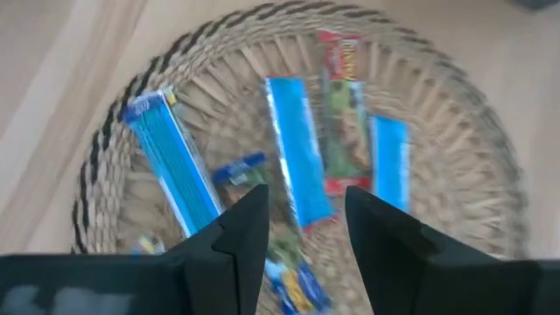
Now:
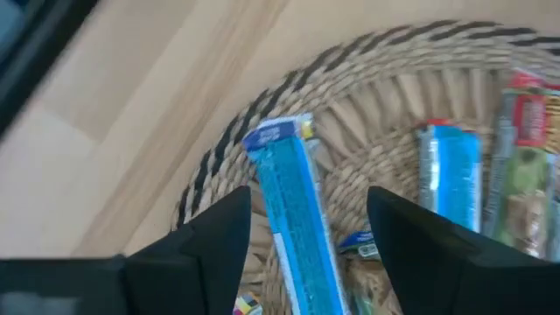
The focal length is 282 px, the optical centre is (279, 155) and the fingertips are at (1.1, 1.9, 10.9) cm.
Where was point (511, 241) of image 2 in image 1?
[340, 149]
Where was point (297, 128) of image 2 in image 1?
[163, 97]
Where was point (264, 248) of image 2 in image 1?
[159, 198]
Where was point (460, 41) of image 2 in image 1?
[281, 17]
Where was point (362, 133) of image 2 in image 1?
[222, 96]
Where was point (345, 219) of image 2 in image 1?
[219, 162]
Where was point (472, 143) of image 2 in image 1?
[299, 84]
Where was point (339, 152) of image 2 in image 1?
[206, 113]
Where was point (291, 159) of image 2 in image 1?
[160, 120]
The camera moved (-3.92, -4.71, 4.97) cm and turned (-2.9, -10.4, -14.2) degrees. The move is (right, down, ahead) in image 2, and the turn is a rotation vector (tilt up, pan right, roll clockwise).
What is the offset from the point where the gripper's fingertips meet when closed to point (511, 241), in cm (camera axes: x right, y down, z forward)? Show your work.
Match in image 1: (340, 149)
Lens distortion: small
Without the rotation = (340, 149) rotated by (2.9, 10.4, 14.2) degrees = (397, 157)
Disparity in x = 397 - 511 = -114 px
Pixels from centre = 397 - 279 = 118 px
Depth = (focal length * move right - pixels from centre * move ahead) / disparity = (282 * (-3.92) - 118 * 4.97) / (-114) = (-1105.44 - 586.46) / (-114) = -1691.9 / (-114) = 14.8 cm
Right of the camera ≈ 12.4 cm
Down from the camera ≈ 4.7 cm
From the fingertips = (right, down, depth) - fingertips = (12.4, 4.7, 14.8) - (1.1, 1.9, 10.9) = (11.3, 2.8, 3.9) cm
Between the fingers? no
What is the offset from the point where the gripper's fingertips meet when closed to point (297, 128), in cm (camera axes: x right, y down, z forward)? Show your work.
Match in image 1: (163, 97)
Lens distortion: small
Without the rotation = (163, 97) rotated by (2.9, 10.4, 14.2) degrees = (236, 66)
Disparity in y = 66 - 128 = -62 px
Pixels from centre = 66 - 155 = -89 px
Depth = (focal length * move down - pixels from centre * move ahead) / disparity = (282 * (-4.71) - (-89) * 4.97) / (-62) = (-1328.22 - (-442.33)) / (-62) = -885.89 / (-62) = 14.3 cm
Right of the camera = (x - centre x) * depth / focal length = (297 - 279) * 14.3 / 282 = 0.9 cm
Down from the camera = (y - centre y) * depth / focal length = (128 - 155) * 14.3 / 282 = -1.4 cm
From the fingertips = (right, down, depth) - fingertips = (0.9, -1.4, 14.3) - (1.1, 1.9, 10.9) = (-0.2, -3.3, 3.4) cm
Between the fingers? no
